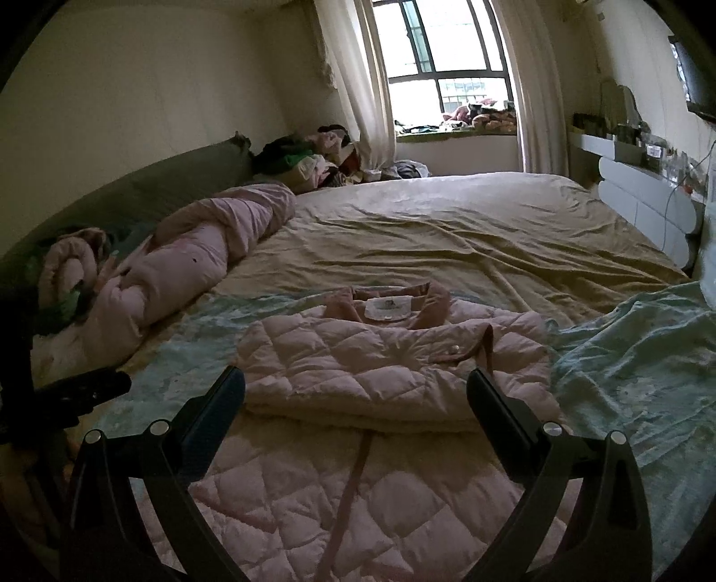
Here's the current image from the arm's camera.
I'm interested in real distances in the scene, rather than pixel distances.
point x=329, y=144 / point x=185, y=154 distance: 109.4 cm
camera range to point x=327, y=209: 130.0 cm
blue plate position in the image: Not found
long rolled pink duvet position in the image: x=192, y=255
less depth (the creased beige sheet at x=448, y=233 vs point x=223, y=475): Point x=223, y=475
